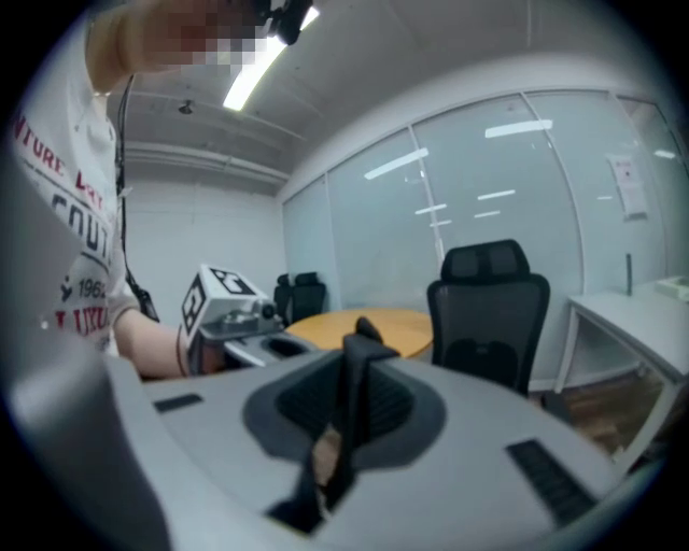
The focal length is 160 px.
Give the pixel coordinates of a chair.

column 490, row 307

